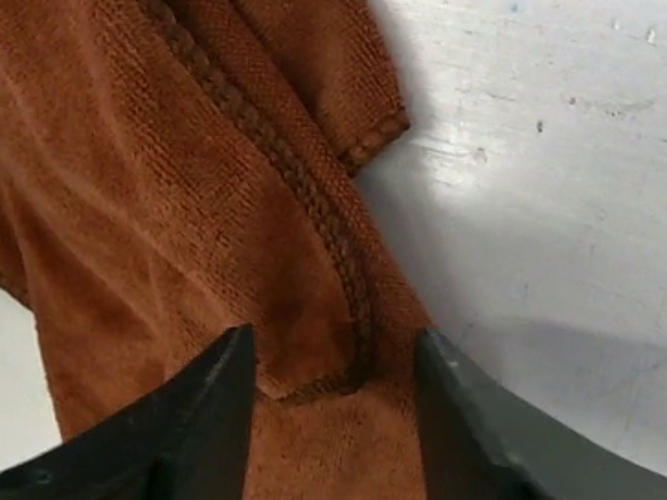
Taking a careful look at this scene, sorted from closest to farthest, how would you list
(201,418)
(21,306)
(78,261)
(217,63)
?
(201,418)
(217,63)
(78,261)
(21,306)

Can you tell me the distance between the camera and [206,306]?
17.3cm

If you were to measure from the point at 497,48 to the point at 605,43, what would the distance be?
21mm

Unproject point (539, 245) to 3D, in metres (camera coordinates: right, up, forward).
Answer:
(0.044, 0.001, 0.155)

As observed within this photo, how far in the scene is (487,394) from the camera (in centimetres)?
10.5

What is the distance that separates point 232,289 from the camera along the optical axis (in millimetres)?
158

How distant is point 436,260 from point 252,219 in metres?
0.044

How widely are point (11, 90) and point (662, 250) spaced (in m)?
0.146

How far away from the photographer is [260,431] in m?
0.198

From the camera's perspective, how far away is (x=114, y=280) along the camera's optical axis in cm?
20.0

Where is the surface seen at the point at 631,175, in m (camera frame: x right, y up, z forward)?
(0.059, 0.015, 0.142)

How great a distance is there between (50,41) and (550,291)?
12.2 cm

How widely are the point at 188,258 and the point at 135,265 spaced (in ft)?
0.133

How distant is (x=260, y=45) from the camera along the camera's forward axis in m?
0.157

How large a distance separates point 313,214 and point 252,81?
31mm

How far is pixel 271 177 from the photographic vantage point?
0.502 feet

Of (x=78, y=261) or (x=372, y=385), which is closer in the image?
(x=372, y=385)

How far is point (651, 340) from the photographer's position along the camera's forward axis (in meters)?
0.149

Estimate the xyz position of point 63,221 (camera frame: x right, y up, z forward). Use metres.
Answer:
(-0.073, 0.008, 0.195)

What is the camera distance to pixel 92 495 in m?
0.065

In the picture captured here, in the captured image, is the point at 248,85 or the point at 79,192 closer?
the point at 248,85

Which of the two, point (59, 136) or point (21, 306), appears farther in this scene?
point (21, 306)

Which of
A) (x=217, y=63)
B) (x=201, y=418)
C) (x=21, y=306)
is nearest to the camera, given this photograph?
(x=201, y=418)
